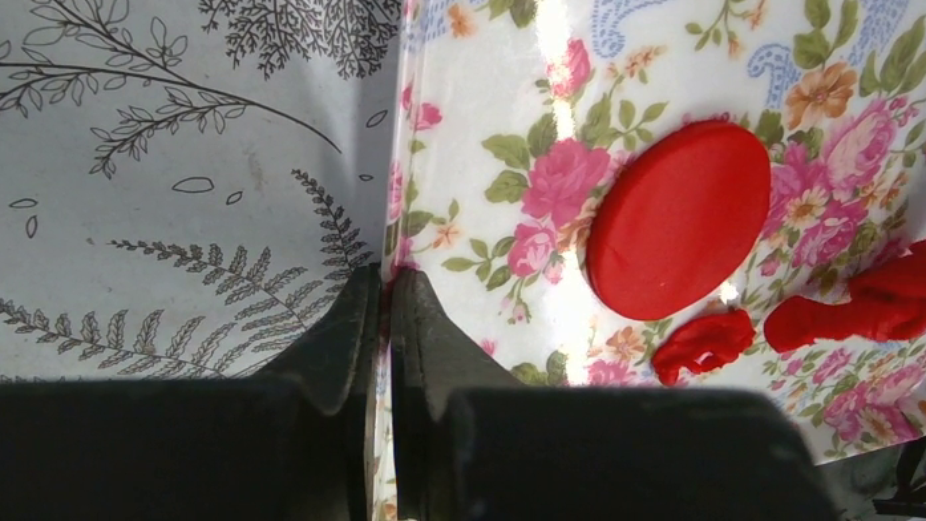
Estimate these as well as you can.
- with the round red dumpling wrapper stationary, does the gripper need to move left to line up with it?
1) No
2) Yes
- 1
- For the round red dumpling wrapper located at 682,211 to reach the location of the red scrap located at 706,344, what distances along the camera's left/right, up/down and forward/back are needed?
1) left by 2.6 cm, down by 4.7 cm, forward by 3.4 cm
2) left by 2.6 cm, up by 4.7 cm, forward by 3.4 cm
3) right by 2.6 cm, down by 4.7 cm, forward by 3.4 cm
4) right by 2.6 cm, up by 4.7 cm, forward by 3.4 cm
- 3
